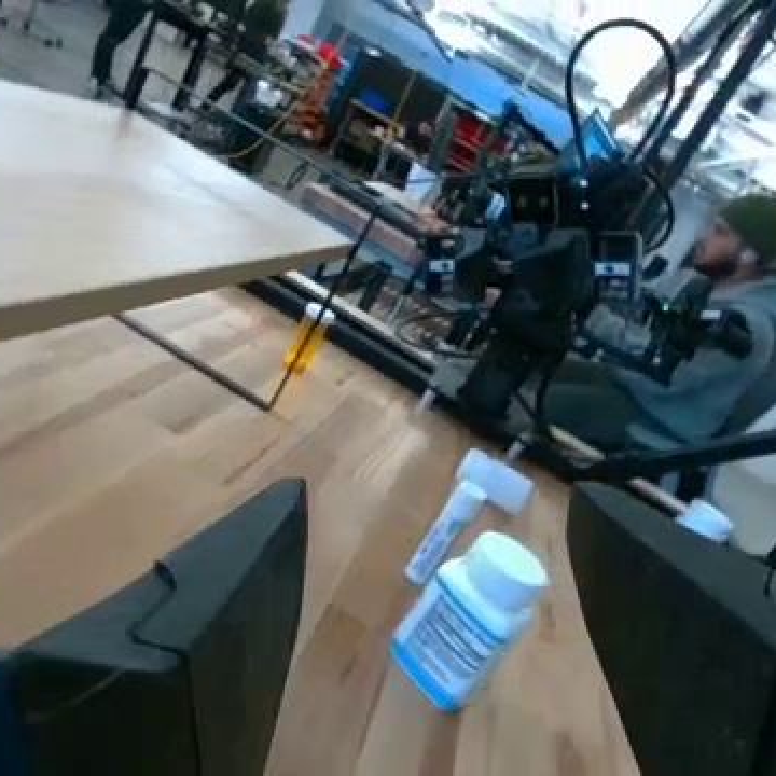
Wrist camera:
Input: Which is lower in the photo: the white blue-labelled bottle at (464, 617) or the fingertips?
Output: the white blue-labelled bottle at (464, 617)
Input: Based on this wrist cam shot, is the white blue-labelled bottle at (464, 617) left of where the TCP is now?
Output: no
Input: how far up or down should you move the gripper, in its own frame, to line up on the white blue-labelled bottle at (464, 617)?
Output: down by 16.5cm
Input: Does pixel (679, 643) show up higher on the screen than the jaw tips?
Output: no
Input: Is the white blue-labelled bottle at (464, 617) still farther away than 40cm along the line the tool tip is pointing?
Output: no
